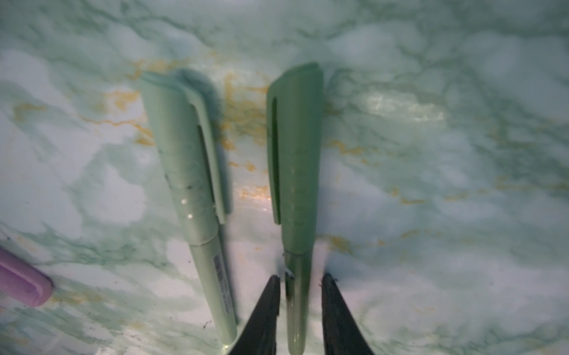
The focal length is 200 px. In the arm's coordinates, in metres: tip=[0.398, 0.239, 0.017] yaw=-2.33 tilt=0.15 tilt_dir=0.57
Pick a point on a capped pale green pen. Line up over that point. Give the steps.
Capped pale green pen: pixel (190, 172)
Spot straight below the gripper: (298, 285)
Offset right in the picture: about -0.035 m
Offset up in the picture: about 0.058 m
Picture right, in the arm's axes = (cos(yaw), sin(yaw)) = (cos(-2.33), sin(-2.33)) = (-0.688, -0.725)
Picture up, in the arm's axes = (-sin(yaw), cos(yaw)) = (0.725, -0.688)
Move = offset right * picture right + offset up * picture up = -0.035 * (-0.688, -0.725) + 0.058 * (0.725, -0.688) = (0.066, -0.015) m
Goal = tip + move = (0.398, 0.239) + (0.066, -0.015) = (0.464, 0.224) m
Length of the move = sqrt(0.066^2 + (-0.015)^2) = 0.068 m
Lined up to begin with (within 0.02 m)? 0.068 >= 0.02, so no
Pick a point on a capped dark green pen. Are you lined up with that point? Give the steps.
Capped dark green pen: pixel (294, 172)
Spot straight below the gripper: (298, 285)
Offset right in the picture: about 0.002 m
Offset up in the picture: about 0.061 m
Picture right, in the arm's axes = (cos(yaw), sin(yaw)) = (cos(-2.33), sin(-2.33)) = (-0.688, -0.725)
Picture up, in the arm's axes = (-sin(yaw), cos(yaw)) = (0.725, -0.688)
Move = offset right * picture right + offset up * picture up = 0.002 * (-0.688, -0.725) + 0.061 * (0.725, -0.688) = (0.043, -0.043) m
Goal = tip + move = (0.398, 0.239) + (0.043, -0.043) = (0.441, 0.196) m
Length of the move = sqrt(0.043^2 + (-0.043)^2) = 0.061 m
Lined up (within 0.02 m)? 0.061 >= 0.02, so no
